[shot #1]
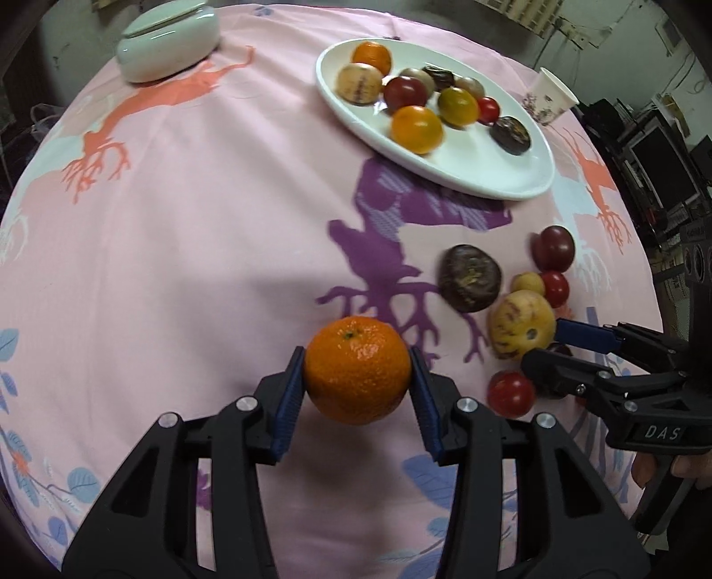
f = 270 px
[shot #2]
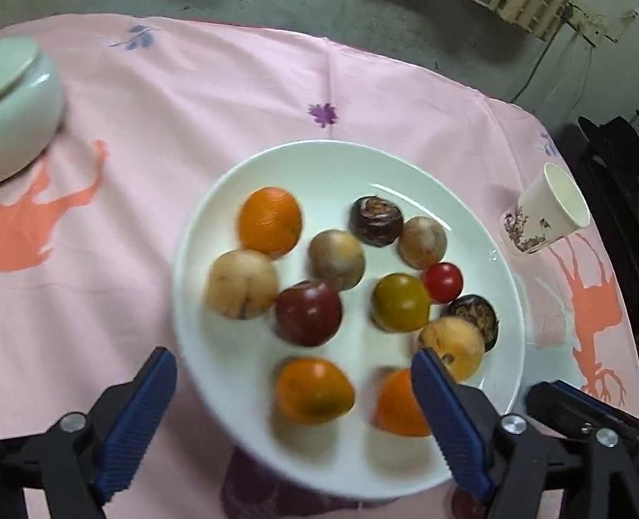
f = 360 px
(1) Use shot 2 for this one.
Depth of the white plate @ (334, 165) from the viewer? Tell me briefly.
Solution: Approximately 28.2cm.
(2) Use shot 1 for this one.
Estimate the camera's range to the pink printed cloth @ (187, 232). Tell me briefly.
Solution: Depth: 14.5cm.
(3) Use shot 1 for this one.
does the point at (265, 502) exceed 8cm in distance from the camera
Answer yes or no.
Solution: Yes.
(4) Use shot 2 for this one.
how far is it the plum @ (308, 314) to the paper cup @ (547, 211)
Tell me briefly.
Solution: Approximately 24.3cm.
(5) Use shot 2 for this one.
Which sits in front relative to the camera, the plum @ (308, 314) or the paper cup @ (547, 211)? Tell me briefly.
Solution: Looks like the plum.
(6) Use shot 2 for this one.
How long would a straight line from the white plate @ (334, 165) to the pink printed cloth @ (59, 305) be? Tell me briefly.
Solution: Approximately 22.7cm.
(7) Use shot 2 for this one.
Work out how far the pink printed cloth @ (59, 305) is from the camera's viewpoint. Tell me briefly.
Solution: 17.9cm from the camera.
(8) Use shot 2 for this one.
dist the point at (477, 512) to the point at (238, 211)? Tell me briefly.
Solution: Looks like 26.1cm.
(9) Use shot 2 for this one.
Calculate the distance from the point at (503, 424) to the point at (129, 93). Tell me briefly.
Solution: About 34.7cm, straight-line.
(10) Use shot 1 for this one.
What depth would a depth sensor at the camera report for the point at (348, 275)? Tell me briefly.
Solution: The camera is 15.9cm from the point at (348, 275).
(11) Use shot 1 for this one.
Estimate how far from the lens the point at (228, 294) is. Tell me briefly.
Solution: I'd estimate 14.1cm.
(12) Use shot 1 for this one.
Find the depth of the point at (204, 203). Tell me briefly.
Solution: Roughly 15.4cm from the viewpoint.
